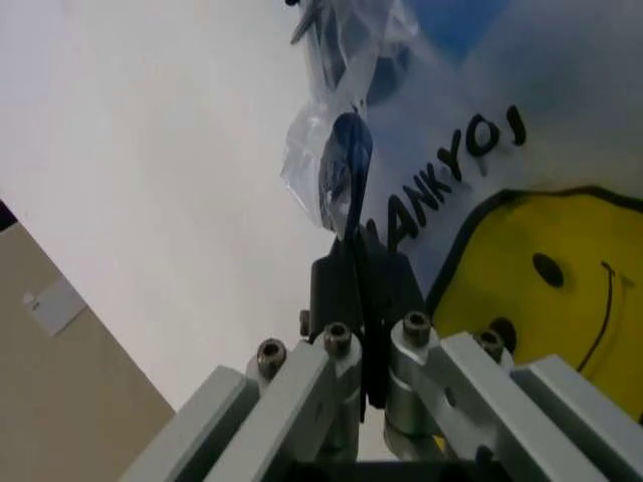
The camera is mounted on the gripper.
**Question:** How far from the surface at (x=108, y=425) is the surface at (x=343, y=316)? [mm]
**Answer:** 2079 mm

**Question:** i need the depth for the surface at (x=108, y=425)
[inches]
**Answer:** 67.1 in

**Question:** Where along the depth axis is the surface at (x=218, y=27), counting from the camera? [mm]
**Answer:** 285 mm

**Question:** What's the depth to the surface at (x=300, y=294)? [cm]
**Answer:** 37.0 cm

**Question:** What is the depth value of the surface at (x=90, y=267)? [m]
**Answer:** 0.641 m

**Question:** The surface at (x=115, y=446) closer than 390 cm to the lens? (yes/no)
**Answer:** Yes

